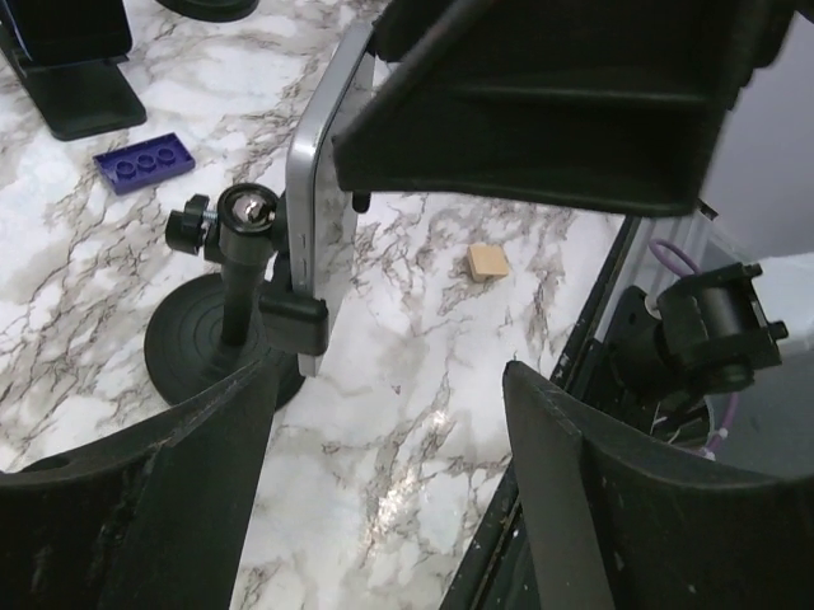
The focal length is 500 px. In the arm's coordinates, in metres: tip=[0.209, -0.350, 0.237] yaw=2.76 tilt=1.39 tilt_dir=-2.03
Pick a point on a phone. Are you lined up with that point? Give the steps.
Phone: pixel (321, 212)
Spot straight below the gripper: (284, 488)
Gap right in the image ≈ -0.026 m (measured in the arm's xy plane; from this camera angle, the point appears right of the landing spot)
Gap up in the image ≈ 0.043 m
Image right, in the arm's axes = (cos(yaw), sin(yaw)) = (cos(2.76), sin(2.76)) = (-0.928, 0.372)
Image up, in the arm's axes = (-sin(yaw), cos(yaw)) = (-0.372, -0.928)
Move = gap right · image right + gap up · image up = -0.026 · (-0.928, 0.372) + 0.043 · (-0.372, -0.928) = (0.008, -0.050) m
Target = tip + move = (0.209, -0.350) + (0.008, -0.050) = (0.217, -0.400) m
Length of the move = √(0.008² + (-0.050)²) = 0.051 m
Lined up (within 0.02 m)? 0.051 ≥ 0.02, so no
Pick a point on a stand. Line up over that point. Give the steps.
Stand: pixel (83, 101)
Spot straight below the gripper: (284, 488)
Gap right in the image ≈ -0.191 m
Gap up in the image ≈ 0.276 m
Image right, in the arm's axes = (cos(yaw), sin(yaw)) = (cos(2.76), sin(2.76)) = (-0.928, 0.372)
Image up, in the arm's axes = (-sin(yaw), cos(yaw)) = (-0.372, -0.928)
Move = gap right · image right + gap up · image up = -0.191 · (-0.928, 0.372) + 0.276 · (-0.372, -0.928) = (0.075, -0.327) m
Target = tip + move = (0.209, -0.350) + (0.075, -0.327) = (0.284, -0.677) m
Length of the move = √(0.075² + (-0.327)²) = 0.335 m
Lined up already (within 0.02 m)? 0.335 ≥ 0.02, so no
